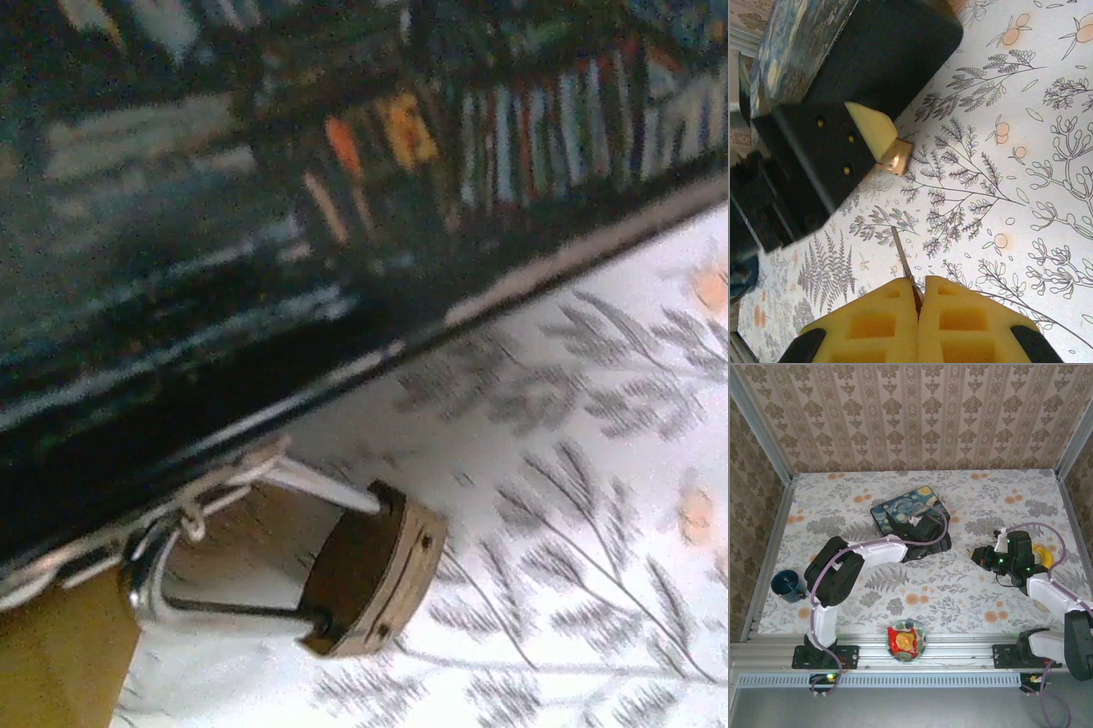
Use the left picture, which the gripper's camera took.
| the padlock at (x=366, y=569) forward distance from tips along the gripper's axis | 1.5 cm |
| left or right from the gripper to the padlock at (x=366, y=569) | left |
